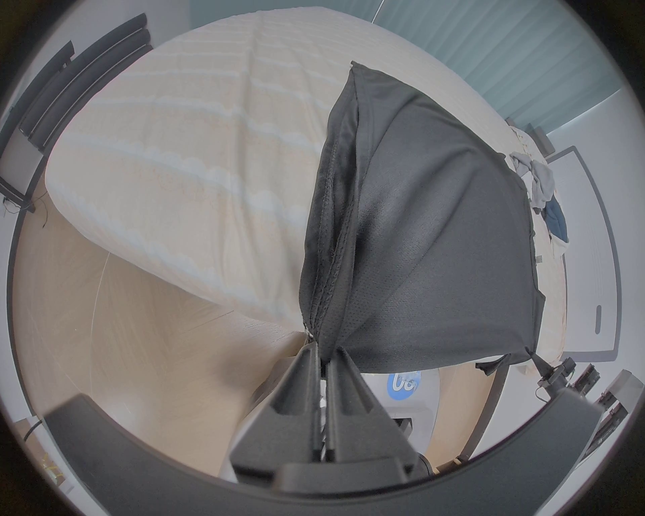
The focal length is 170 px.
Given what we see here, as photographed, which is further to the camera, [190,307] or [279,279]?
[190,307]

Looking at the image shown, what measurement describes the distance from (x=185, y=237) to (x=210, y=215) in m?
0.03

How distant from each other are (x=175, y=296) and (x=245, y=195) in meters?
0.55

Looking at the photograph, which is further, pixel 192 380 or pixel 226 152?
pixel 192 380

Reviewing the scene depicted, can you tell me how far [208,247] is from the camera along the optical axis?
11.8 cm

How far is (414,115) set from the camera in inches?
6.62

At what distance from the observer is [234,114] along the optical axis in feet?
0.44

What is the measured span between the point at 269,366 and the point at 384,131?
631 mm

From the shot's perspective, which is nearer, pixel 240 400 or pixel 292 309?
pixel 292 309

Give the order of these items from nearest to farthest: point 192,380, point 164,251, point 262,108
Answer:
point 164,251, point 262,108, point 192,380

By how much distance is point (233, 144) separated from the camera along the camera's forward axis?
13.0 cm

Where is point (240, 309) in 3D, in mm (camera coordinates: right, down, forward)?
(-71, 46, 142)

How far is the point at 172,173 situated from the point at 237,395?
2.083ft

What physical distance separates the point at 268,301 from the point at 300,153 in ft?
0.44

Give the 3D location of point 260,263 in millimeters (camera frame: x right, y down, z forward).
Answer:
(-45, 4, 126)

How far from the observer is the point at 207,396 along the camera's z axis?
1.351 feet

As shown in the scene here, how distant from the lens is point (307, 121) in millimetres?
156

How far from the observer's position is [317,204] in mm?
135

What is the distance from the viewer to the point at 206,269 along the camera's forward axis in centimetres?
12.0

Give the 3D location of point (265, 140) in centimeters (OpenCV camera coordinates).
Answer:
(-5.2, -10.9, 14.0)

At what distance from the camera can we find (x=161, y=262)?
0.12 m

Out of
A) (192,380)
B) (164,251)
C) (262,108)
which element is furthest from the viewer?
(192,380)
